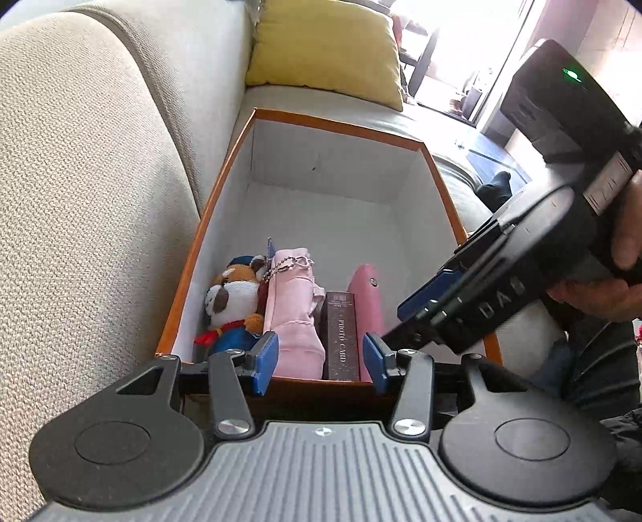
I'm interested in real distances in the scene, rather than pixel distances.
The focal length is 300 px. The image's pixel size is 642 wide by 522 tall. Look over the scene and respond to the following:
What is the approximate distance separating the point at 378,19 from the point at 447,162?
19.67 inches

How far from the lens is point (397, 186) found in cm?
37.6

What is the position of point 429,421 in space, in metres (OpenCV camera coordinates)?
(0.026, 0.035, 0.063)

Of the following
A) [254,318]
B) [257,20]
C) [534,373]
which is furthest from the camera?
[257,20]

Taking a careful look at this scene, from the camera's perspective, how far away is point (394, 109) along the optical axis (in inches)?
27.20

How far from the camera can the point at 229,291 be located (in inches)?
7.99

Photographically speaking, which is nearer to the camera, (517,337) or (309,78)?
(517,337)

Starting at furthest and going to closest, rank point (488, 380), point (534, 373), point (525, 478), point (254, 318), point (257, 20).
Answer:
point (257, 20) → point (534, 373) → point (254, 318) → point (488, 380) → point (525, 478)

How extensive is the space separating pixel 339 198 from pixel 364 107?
402mm

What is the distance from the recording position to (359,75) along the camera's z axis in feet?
2.11

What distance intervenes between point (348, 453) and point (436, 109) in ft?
8.90

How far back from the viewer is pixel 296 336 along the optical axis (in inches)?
6.91

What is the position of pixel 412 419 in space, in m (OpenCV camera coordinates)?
(0.022, 0.035, 0.065)

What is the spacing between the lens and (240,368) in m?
0.10

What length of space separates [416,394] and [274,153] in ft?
1.08

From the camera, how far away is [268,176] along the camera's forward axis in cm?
36.2

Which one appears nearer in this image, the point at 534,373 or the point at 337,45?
the point at 534,373

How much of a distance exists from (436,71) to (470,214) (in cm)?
288.2

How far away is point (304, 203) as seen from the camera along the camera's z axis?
1.190 ft

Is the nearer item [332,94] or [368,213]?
[368,213]

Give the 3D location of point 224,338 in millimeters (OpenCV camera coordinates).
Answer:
(-63, 41, 186)

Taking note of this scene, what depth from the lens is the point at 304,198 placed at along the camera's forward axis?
0.37 meters

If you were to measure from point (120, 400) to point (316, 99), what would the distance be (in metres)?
0.69
